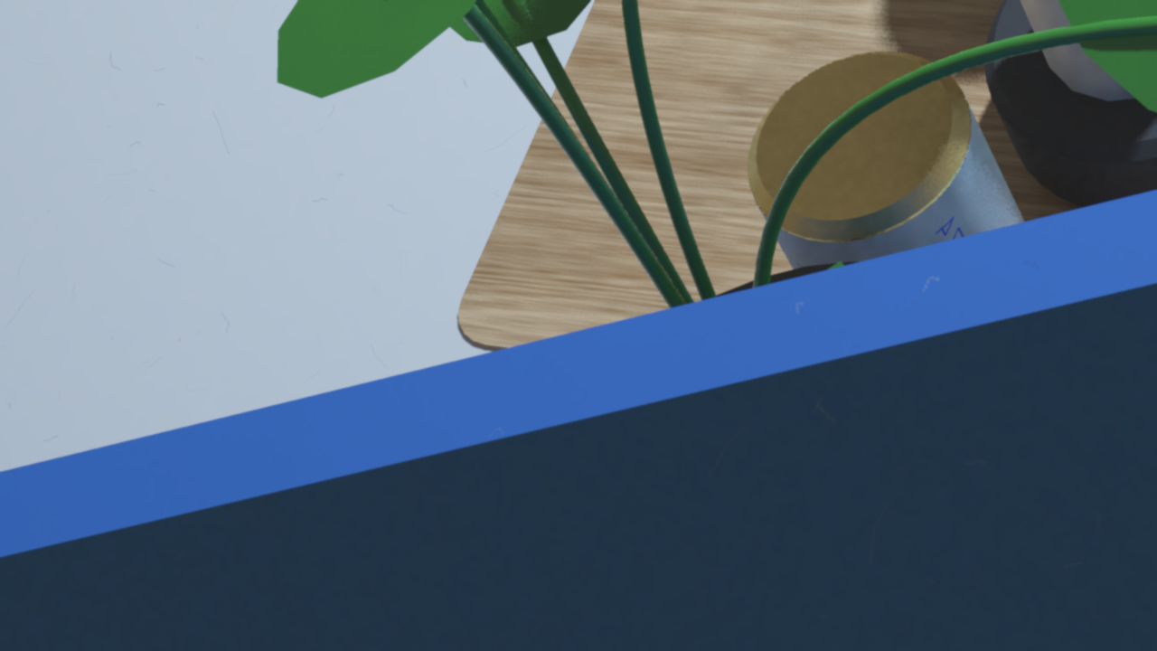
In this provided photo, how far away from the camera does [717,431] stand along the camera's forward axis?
72.3cm

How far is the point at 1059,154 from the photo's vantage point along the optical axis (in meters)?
1.21

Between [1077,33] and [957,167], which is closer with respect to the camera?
[1077,33]

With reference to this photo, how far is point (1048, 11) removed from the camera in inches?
46.56

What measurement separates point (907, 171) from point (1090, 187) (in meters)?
0.13

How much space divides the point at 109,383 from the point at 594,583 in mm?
605

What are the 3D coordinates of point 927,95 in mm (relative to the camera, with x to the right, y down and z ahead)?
(98, -65, 1120)

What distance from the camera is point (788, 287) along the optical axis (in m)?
0.72

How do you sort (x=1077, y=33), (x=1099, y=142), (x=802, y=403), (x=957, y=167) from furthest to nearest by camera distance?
(x=1099, y=142) → (x=957, y=167) → (x=1077, y=33) → (x=802, y=403)

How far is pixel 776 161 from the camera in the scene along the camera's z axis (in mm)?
1127

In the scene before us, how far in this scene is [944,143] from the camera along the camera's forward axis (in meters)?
1.11

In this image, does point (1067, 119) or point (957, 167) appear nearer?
point (957, 167)

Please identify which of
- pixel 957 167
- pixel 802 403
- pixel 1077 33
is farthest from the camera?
pixel 957 167

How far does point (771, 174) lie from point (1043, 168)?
0.13 meters

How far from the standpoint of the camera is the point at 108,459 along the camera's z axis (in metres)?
0.76

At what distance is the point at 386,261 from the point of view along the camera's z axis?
4.363 feet

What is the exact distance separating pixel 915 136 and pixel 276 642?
0.39 meters

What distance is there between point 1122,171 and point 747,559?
18.66 inches

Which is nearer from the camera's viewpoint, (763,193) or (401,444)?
(401,444)

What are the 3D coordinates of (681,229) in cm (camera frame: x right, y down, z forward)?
(2.5, -2.3, 97.2)

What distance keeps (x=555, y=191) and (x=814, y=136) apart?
0.20 m

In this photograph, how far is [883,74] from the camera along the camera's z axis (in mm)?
1131

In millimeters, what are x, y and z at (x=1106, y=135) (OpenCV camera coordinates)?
(159, -57, 1202)
